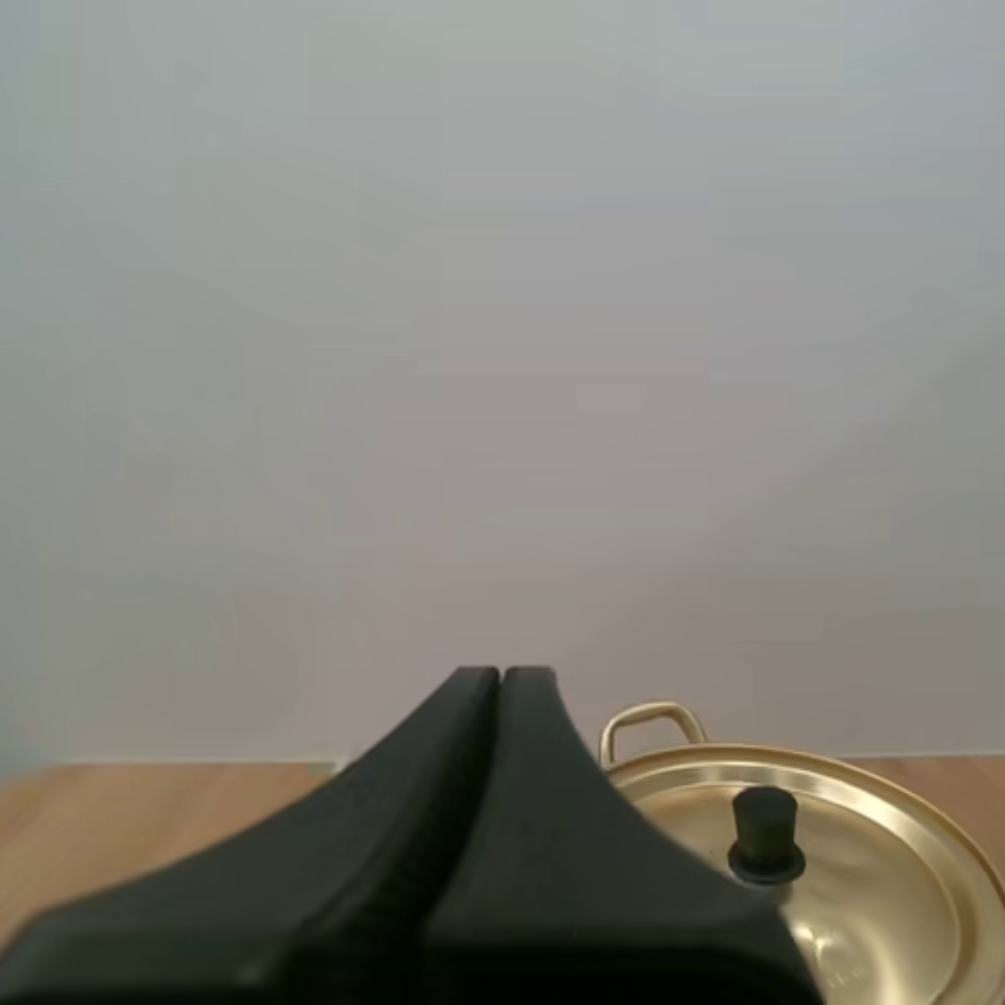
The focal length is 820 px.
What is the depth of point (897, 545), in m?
0.47
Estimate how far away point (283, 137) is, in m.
0.42
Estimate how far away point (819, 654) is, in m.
0.49
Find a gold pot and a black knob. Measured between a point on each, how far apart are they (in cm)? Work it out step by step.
Gold pot: at (899, 911), depth ≈ 27.6 cm
Black knob: at (765, 857), depth ≈ 28.5 cm
Difference across the image ≈ 4.7 cm
Depth difference = 28.5 - 27.6 = 0.9 cm
Distance = √(difference across the image² + depth difference²) = √(4.7² + 0.9²) = 4.8 cm
